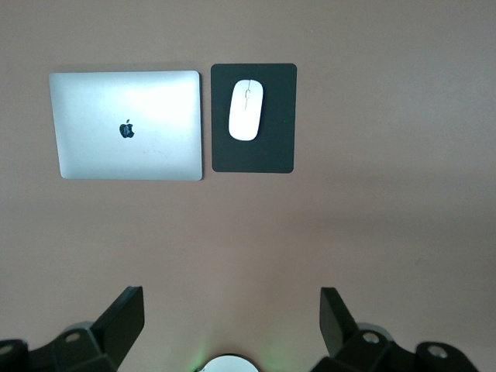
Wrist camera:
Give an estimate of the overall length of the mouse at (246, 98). 11.5cm
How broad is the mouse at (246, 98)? 5.9cm
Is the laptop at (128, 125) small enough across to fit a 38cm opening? yes
